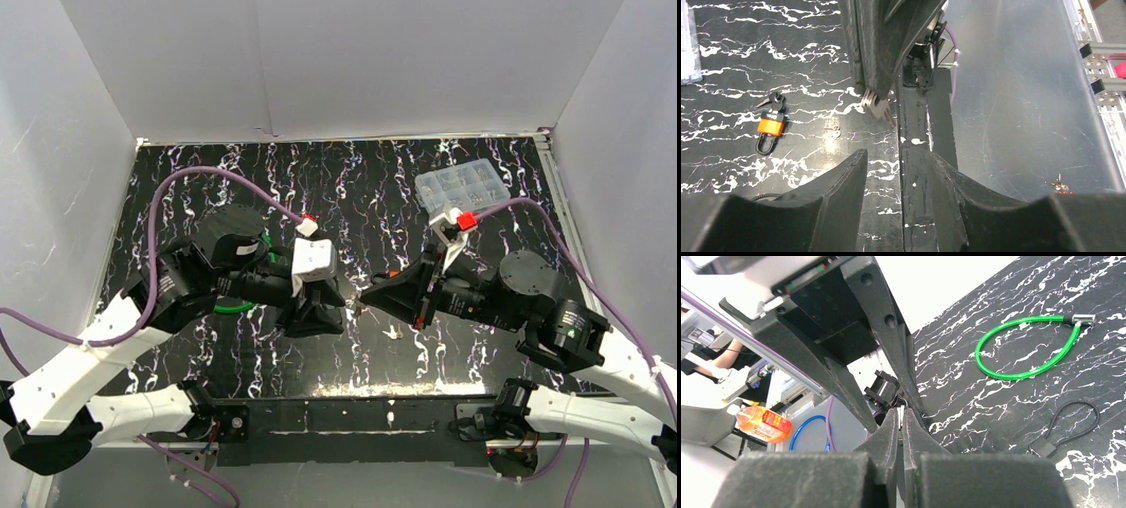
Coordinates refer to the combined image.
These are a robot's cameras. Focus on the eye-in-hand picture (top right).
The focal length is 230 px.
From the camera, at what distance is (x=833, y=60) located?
0.523 m

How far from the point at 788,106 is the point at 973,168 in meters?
0.411

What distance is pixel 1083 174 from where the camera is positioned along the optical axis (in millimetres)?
504

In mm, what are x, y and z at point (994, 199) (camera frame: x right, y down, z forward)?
(31, 23, 73)

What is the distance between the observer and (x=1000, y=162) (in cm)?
49.1

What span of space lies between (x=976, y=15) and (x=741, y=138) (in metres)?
0.642

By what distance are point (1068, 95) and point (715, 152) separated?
805mm

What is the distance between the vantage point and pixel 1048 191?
483mm

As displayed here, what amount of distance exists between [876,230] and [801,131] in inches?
9.69

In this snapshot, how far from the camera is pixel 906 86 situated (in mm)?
522

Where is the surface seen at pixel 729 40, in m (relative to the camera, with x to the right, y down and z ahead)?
(-0.387, -0.200, 0.509)

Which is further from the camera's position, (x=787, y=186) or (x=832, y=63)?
(x=832, y=63)

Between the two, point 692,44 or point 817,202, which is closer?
point 817,202

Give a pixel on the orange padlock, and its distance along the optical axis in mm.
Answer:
[770, 126], 440 mm

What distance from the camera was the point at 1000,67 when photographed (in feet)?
1.870

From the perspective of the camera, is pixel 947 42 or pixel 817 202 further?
pixel 947 42

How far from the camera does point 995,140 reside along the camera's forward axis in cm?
50.6

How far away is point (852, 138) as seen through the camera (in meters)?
0.472
